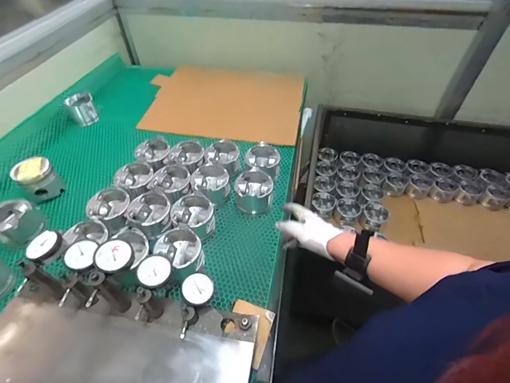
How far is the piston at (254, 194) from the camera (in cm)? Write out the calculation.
Edge pixels: (253, 168), (253, 215)
True size ≈ 12.5 cm
Size in the image = 215 - 168 = 47 px
Focal length ≈ 290 px
Depth = focal length * true size / size in the image = 290 * 12.5 / 47 = 77.1 cm
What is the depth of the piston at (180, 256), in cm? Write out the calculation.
Edge pixels: (167, 230), (196, 272)
True size ≈ 11.4 cm
Size in the image = sqrt((196 - 167)^2 + (272 - 230)^2) = 51 px
Depth = focal length * true size / size in the image = 290 * 11.4 / 51 = 64.8 cm
